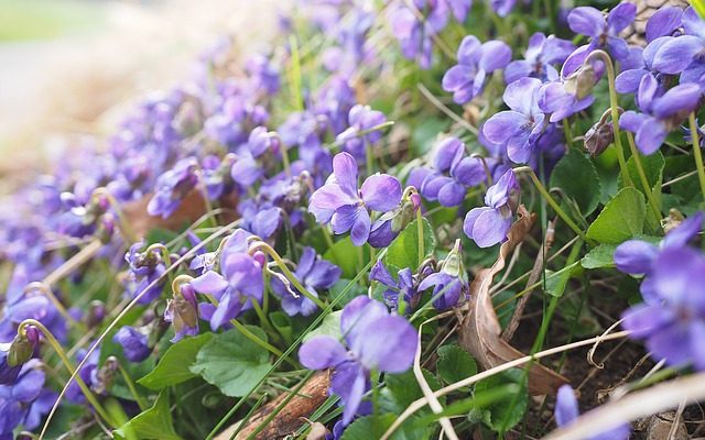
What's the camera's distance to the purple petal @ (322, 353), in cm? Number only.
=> 20.5
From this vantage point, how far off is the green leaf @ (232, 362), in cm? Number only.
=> 25.3
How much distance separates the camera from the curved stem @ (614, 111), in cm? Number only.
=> 22.8
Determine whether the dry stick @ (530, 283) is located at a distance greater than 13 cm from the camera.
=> yes
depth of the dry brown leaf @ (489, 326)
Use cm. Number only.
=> 22.6
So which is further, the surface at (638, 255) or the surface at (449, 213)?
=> surface at (449, 213)
